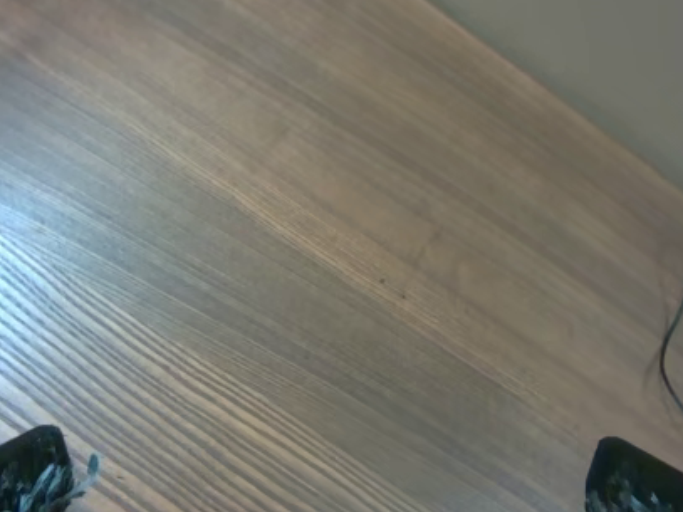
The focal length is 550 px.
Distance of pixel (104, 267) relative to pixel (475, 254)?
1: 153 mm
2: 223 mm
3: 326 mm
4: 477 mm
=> 3
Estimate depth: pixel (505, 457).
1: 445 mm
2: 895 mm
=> 1
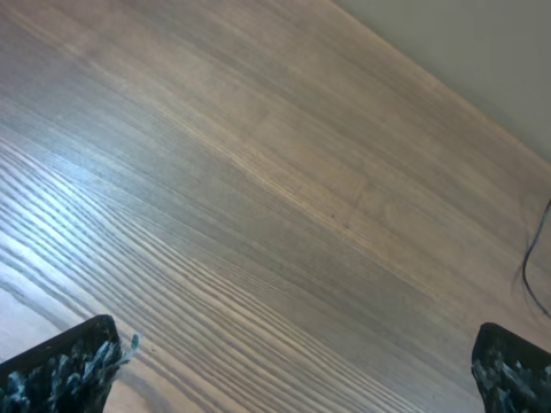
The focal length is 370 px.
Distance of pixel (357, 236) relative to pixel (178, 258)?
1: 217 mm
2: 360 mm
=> 1
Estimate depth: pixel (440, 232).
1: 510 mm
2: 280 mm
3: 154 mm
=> 1
